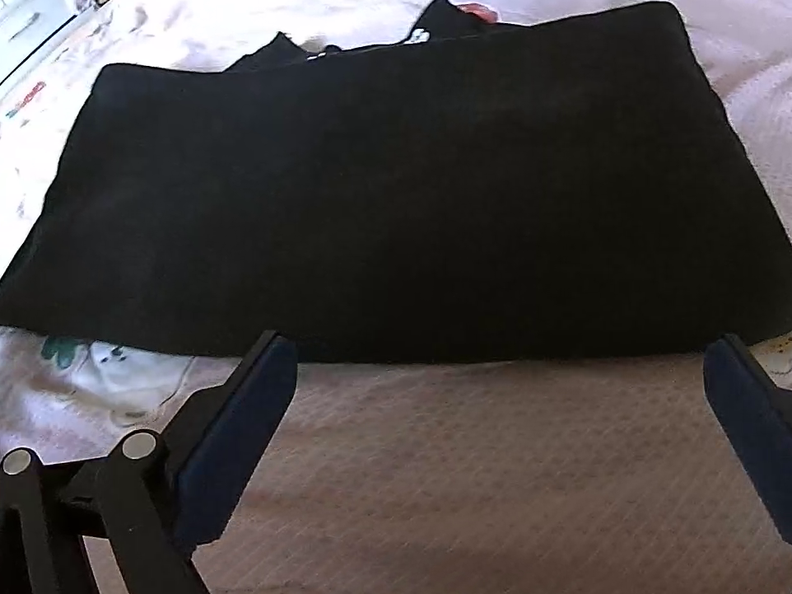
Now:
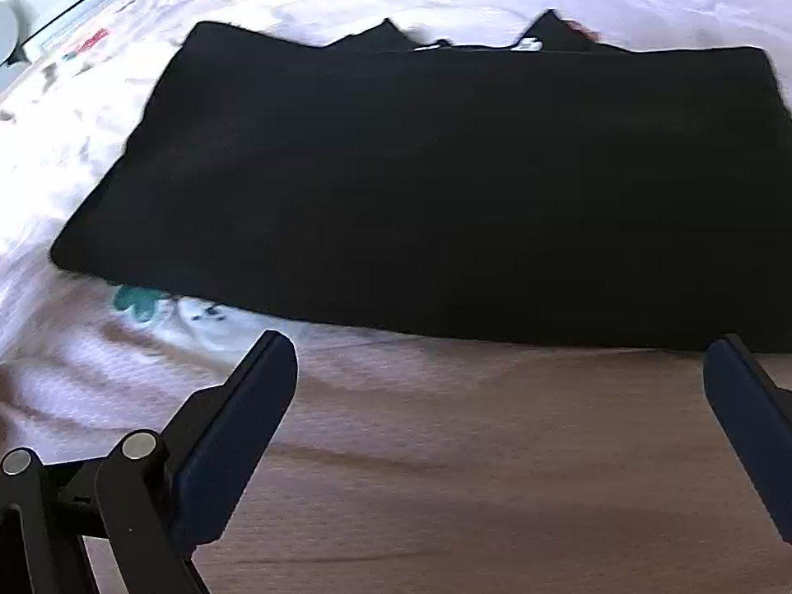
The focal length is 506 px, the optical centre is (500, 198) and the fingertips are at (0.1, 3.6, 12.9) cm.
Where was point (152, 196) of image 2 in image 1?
[67, 245]
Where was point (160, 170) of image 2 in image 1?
[78, 218]
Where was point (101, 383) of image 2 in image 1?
[29, 431]
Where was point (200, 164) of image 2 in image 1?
[106, 207]
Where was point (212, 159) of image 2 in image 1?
[116, 201]
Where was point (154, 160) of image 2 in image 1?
[71, 209]
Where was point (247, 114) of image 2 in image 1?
[148, 151]
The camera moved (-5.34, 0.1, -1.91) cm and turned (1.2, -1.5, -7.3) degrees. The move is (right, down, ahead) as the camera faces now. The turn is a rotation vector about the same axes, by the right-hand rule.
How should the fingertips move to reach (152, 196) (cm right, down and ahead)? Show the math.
In image 1: (67, 245)
Lens distortion: too large to triangulate
Depth ≈ 24.2 cm
Right of the camera ≈ -20.1 cm
Down from the camera ≈ -0.1 cm
Offset = (right, down, depth) - fingertips = (-20.1, -0.1, 24.2) - (0.1, 3.6, 12.9) = (-20.2, -3.7, 11.3) cm
Between the fingers? no
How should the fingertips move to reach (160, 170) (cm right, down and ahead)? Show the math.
In image 1: (78, 218)
Lens distortion: too large to triangulate
Depth ≈ 25.6 cm
Right of the camera ≈ -20.6 cm
Down from the camera ≈ -1.7 cm
Offset = (right, down, depth) - fingertips = (-20.6, -1.7, 25.6) - (0.1, 3.6, 12.9) = (-20.7, -5.3, 12.7) cm
Between the fingers? no
